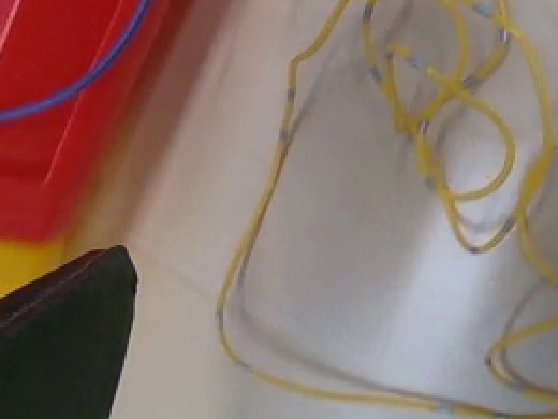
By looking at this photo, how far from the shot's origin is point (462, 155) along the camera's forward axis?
6.84 inches

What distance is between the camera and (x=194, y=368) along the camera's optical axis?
217 mm

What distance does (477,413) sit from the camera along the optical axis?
186 millimetres

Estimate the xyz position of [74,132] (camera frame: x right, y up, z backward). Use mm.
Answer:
(-40, 15, -171)

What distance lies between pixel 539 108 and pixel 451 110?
0.72 inches

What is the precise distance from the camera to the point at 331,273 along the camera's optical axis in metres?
0.194

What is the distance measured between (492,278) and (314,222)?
0.139ft

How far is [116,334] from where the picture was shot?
0.492ft

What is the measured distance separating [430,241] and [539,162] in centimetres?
3.0

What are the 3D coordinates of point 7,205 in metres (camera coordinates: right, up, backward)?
(-0.053, 0.001, -0.175)

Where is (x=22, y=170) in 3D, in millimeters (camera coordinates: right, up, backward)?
(-50, 8, -173)

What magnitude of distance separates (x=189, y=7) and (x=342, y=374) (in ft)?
0.301

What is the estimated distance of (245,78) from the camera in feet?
0.628

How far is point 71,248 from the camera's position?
0.734 feet

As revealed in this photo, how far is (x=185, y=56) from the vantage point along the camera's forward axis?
19.7 cm

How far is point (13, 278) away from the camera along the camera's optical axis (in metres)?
0.189

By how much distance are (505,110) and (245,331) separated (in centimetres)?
8.4

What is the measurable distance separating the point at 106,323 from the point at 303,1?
8.1 centimetres
